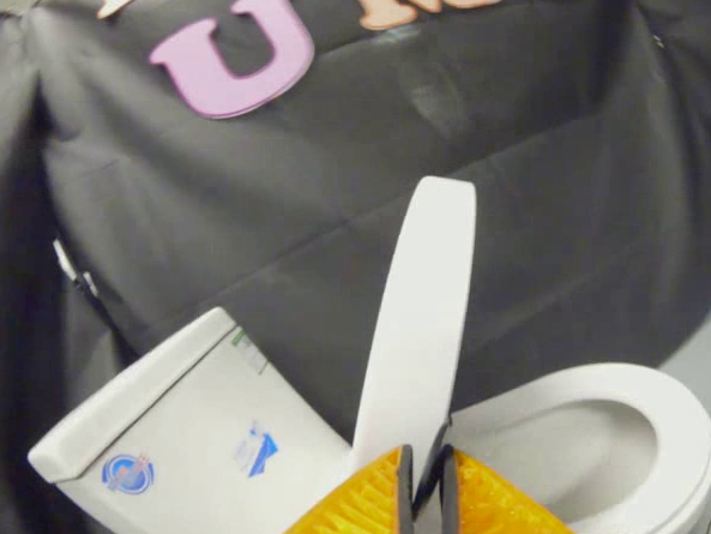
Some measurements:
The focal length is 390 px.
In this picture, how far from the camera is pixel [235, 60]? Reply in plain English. It's 63.9 cm away.
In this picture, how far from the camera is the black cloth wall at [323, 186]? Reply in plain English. It's 68.4 cm away.
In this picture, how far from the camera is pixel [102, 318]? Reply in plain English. It's 62.6 cm away.
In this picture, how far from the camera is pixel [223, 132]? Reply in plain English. It's 66.2 cm away.
